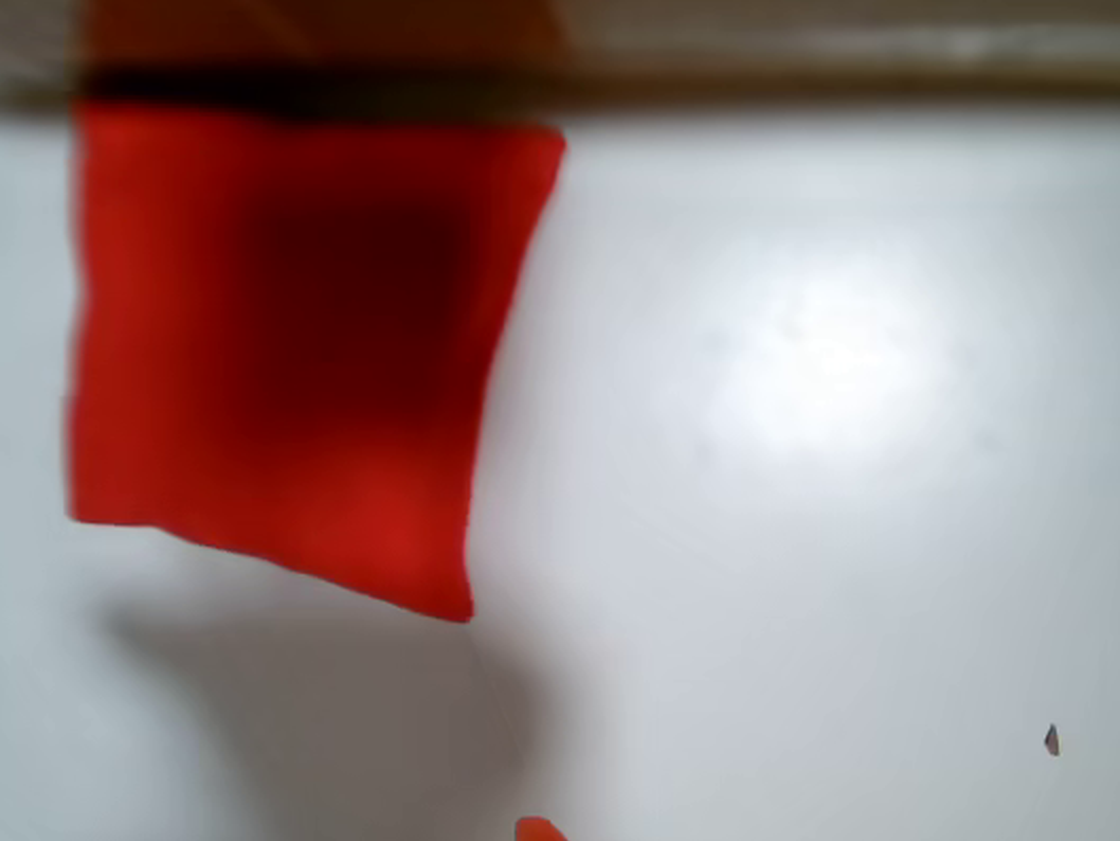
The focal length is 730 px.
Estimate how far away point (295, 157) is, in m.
0.121
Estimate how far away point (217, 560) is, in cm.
14.5
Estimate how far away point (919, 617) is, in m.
0.123
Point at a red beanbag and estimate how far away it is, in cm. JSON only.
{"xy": [297, 284], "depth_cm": 12.5}
